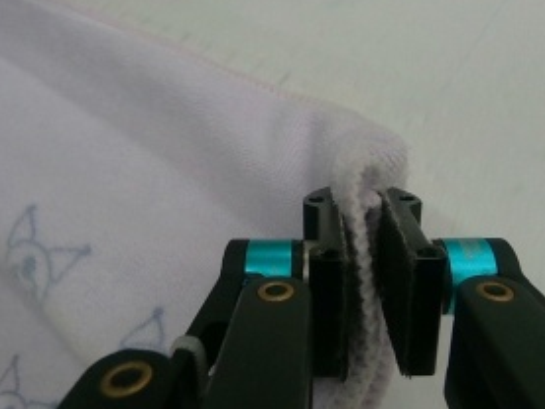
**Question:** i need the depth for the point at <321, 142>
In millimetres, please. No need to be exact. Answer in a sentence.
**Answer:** Relative to the camera, the point at <321, 142> sits at a depth of 148 mm.

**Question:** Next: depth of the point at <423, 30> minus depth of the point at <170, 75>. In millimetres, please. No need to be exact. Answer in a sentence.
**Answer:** The front-to-back separation from the point at <170, 75> back to the point at <423, 30> is 44 mm.

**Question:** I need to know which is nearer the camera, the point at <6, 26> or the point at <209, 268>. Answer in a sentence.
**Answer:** Between the point at <6, 26> and the point at <209, 268>, the one closer to the camera is the point at <209, 268>.

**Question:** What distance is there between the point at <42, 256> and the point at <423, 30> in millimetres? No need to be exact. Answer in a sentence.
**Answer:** The point at <423, 30> lies at a distance from the point at <42, 256> of about 214 mm.

